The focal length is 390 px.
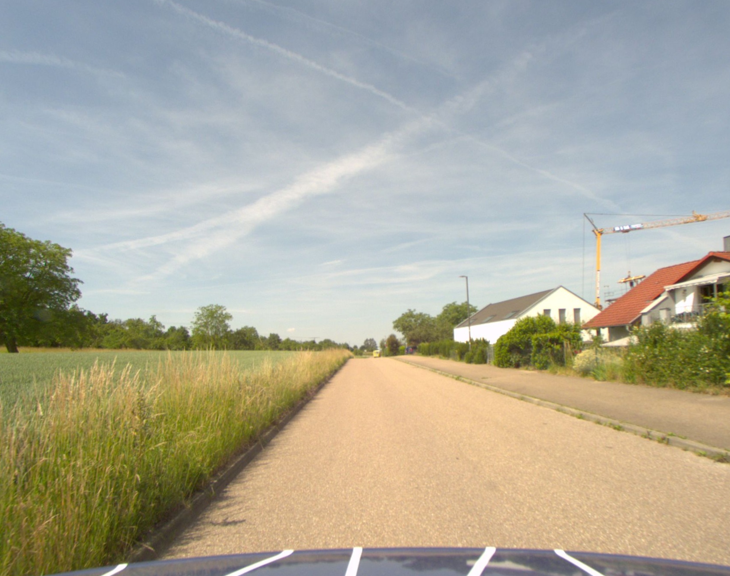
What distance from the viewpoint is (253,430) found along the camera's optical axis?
20.1ft

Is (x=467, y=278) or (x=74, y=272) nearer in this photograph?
(x=467, y=278)

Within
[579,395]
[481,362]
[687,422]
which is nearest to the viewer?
[687,422]

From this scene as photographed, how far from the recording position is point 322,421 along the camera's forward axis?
8868 mm

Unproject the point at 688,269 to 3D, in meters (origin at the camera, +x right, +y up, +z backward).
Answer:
(19.74, 0.98, -24.77)

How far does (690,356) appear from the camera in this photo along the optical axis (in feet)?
30.8

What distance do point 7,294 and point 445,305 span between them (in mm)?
60457

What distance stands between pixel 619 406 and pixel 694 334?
288cm

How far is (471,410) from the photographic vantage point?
31.9 feet

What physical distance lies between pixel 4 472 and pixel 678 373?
12.7 metres

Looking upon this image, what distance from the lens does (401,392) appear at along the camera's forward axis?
14.0 meters

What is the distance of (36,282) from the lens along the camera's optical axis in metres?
44.0

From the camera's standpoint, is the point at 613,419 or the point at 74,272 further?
the point at 74,272

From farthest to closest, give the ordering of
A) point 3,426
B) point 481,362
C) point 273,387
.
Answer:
1. point 481,362
2. point 273,387
3. point 3,426

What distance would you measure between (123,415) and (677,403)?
1057 cm

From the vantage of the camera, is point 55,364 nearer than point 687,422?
No

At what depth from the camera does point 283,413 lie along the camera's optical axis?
8.10 meters

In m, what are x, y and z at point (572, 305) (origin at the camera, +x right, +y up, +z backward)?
(19.34, -1.82, -37.02)

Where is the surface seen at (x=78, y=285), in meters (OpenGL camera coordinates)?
(-34.88, 0.13, -48.03)

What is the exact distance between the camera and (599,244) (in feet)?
168

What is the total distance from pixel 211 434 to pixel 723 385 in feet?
34.5

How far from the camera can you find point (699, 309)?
21.2m

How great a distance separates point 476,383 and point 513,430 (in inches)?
316
